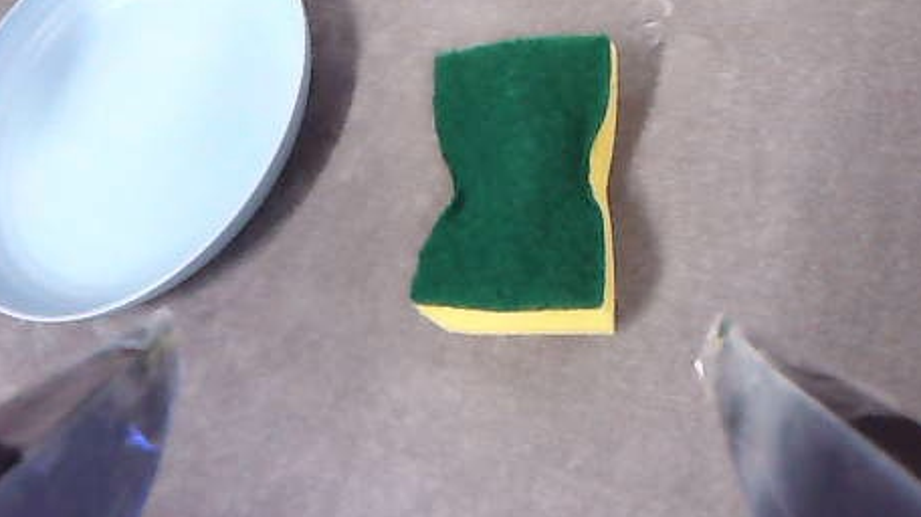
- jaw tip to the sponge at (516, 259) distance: 16.2 cm
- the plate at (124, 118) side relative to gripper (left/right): Left
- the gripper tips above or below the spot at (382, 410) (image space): Above
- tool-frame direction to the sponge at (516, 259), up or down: Down
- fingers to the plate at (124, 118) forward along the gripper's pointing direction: 29.7 cm
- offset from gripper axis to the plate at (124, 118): 15.3 cm left; 6.2 cm down
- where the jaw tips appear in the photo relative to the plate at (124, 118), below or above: Below
